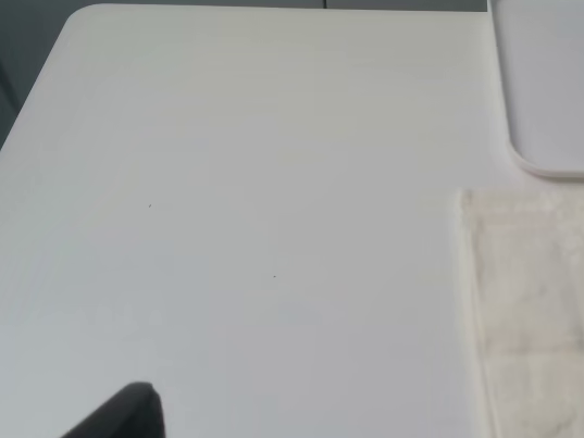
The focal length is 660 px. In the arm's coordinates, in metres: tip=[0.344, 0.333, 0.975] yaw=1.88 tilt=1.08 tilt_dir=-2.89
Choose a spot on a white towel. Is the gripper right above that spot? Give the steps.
White towel: pixel (583, 273)
Going straight down, the gripper lands: below the image
Gap right in the image ≈ 0.183 m
Gap up in the image ≈ 0.215 m
Image right, in the arm's axes = (cos(yaw), sin(yaw)) = (cos(1.88), sin(1.88)) = (-0.304, 0.953)
Image up, in the arm's axes = (-sin(yaw), cos(yaw)) = (-0.953, -0.304)
Move = gap right × image right + gap up × image up = 0.183 × (-0.304, 0.953) + 0.215 × (-0.953, -0.304) = (-0.261, 0.109) m
Goal = tip + move = (0.344, 0.333) + (-0.261, 0.109) = (0.083, 0.442) m
Length of the move = √((-0.261)² + 0.109²) = 0.283 m
Lined up (within 0.02 m)? 0.283 ≥ 0.02, so no
